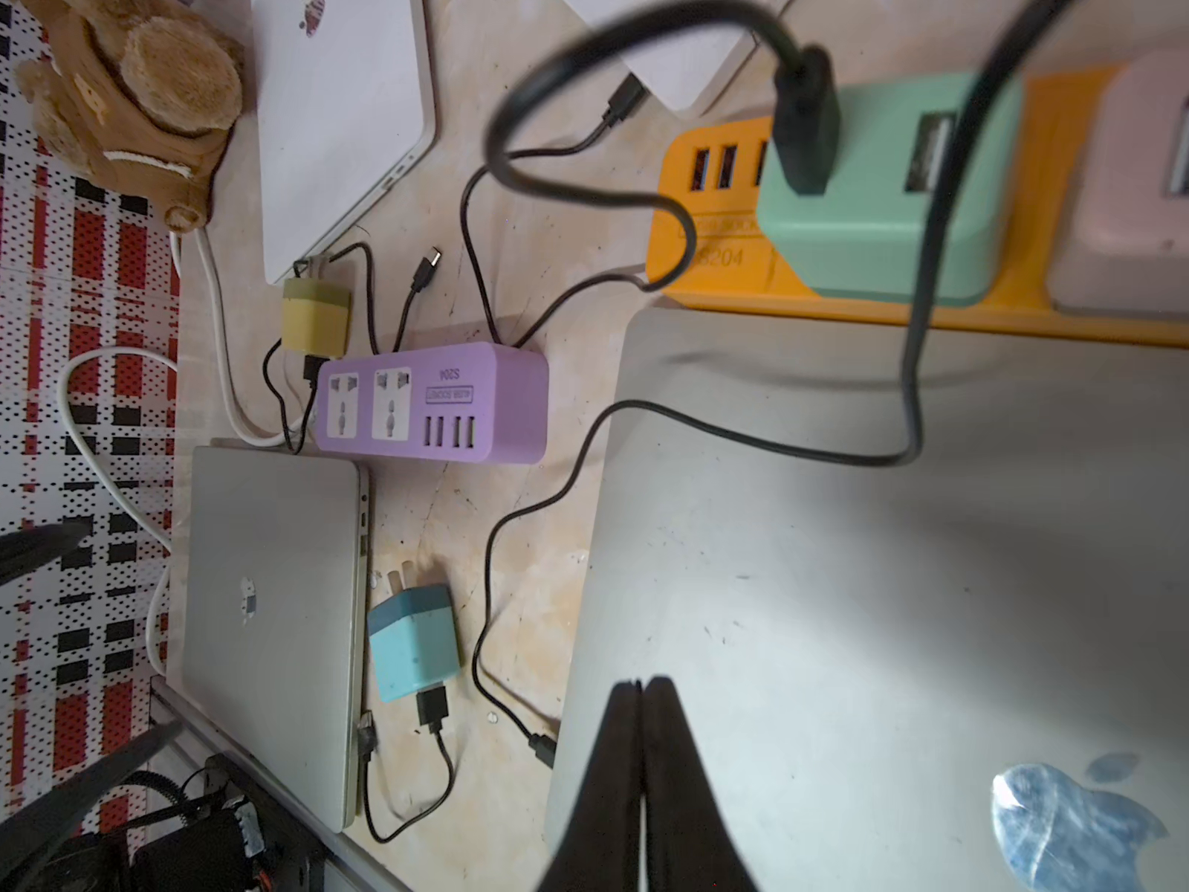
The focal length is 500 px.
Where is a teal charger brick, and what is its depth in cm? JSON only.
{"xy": [412, 621], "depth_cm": 24.8}
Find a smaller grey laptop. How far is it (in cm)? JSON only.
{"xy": [273, 629], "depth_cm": 36.1}
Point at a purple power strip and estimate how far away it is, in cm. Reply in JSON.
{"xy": [452, 404], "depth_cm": 22.4}
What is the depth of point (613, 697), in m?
0.093
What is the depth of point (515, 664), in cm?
24.0
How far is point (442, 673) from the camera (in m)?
0.247
